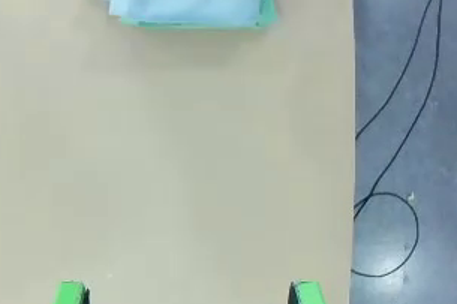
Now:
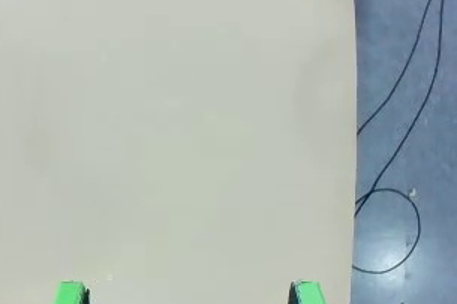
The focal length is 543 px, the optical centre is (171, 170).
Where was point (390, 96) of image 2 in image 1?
[388, 101]
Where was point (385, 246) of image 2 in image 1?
[384, 250]
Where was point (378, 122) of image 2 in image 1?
[376, 126]
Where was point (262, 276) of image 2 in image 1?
[263, 271]
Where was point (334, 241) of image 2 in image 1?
[334, 237]
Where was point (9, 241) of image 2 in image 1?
[12, 237]
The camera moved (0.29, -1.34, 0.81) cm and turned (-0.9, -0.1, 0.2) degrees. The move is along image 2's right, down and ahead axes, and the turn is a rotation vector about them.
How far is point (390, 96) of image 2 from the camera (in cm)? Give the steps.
In image 1: (388, 101)
Lens distortion: too large to triangulate
Depth ≈ 142.1 cm
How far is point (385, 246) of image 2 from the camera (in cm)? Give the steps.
In image 1: (384, 250)
Lens distortion: too large to triangulate
Depth ≈ 143.6 cm
